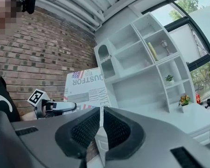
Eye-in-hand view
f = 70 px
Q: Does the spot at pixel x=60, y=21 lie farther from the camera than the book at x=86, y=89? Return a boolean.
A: True
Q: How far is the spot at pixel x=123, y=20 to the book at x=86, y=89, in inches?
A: ~64 inches
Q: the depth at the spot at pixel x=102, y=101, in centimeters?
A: ~24 centimeters
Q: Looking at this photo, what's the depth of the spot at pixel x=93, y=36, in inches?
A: ~58 inches
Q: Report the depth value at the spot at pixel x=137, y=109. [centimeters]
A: ~97 centimeters
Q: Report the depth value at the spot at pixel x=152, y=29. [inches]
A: ~29 inches
